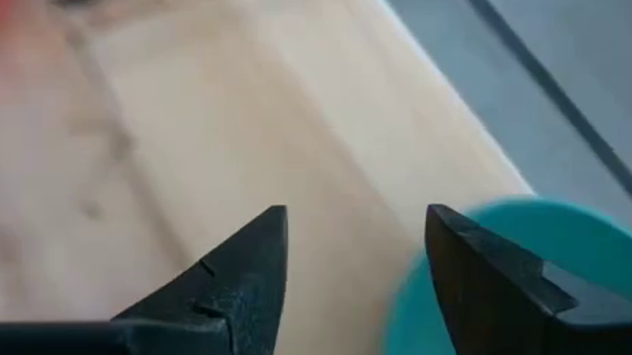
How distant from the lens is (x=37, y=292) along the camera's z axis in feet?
1.151

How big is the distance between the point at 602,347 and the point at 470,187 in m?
0.227

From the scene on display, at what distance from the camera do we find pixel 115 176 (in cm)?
39.2

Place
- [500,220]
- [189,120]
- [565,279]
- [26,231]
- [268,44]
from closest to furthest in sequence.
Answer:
[565,279] → [500,220] → [189,120] → [268,44] → [26,231]

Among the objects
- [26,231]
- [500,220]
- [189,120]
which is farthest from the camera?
[26,231]

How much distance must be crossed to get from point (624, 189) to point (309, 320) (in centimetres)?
164.7

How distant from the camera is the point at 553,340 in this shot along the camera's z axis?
0.061 m

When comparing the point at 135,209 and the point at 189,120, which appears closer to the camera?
the point at 189,120

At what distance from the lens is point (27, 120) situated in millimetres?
397

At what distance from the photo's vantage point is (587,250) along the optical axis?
19.8 cm

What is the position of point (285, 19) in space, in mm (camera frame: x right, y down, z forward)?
(-20, -106, 294)

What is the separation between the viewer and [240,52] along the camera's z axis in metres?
0.281

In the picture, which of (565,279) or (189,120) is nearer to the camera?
(565,279)

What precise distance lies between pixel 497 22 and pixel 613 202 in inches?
30.56

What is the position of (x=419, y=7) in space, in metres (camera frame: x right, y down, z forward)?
(0.393, -0.642, 1.641)

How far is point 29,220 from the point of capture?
368 millimetres

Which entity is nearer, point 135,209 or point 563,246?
point 563,246

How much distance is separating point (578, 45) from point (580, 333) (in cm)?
200.2

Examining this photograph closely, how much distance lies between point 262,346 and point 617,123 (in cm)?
189.5

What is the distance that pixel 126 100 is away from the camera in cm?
25.9

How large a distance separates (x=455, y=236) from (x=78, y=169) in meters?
0.380

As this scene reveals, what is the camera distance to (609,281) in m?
0.196

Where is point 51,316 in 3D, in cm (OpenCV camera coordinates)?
(-20.2, 10.5, 34.7)
